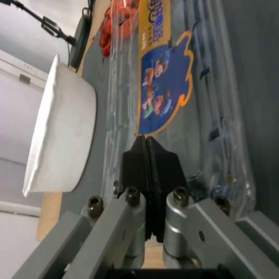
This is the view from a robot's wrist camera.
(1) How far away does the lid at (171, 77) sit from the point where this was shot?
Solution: About 18.4 centimeters.
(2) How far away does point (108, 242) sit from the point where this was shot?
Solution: About 6.6 centimeters.
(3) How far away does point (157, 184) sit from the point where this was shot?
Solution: About 10.3 centimeters.
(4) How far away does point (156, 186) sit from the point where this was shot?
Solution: About 10.3 centimeters.
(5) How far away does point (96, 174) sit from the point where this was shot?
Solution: About 30.7 centimeters.
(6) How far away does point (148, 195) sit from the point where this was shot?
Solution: About 9.9 centimeters.
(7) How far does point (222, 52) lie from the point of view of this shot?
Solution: About 15.2 centimeters.
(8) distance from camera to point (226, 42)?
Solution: About 15.1 centimeters.
